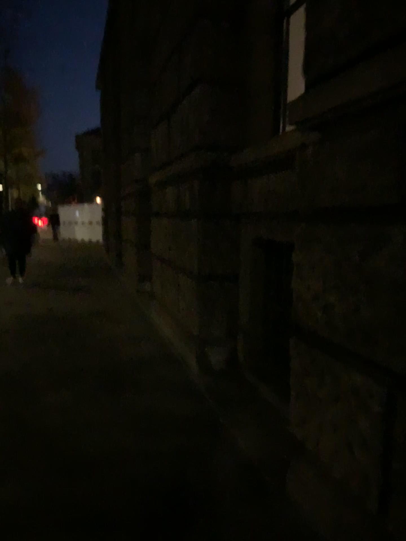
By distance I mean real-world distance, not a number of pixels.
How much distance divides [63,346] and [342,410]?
11.2 feet

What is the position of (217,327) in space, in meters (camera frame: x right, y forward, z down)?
(0.13, 3.72, 0.52)

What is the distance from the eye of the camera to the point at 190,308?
13.5ft

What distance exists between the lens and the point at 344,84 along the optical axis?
1.55 m

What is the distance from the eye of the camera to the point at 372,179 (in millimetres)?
1463

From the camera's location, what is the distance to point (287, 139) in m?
2.61

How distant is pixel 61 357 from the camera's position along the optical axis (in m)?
4.15

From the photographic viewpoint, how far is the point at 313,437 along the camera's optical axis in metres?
1.89

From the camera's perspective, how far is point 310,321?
188 centimetres

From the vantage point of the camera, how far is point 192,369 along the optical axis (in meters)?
3.81

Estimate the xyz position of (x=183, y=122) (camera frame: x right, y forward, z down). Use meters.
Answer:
(-0.16, 3.98, -1.25)

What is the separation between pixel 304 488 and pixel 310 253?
1.01 meters

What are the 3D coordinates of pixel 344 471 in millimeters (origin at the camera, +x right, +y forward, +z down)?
(525, 1670, 761)

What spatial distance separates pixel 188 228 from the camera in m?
4.05
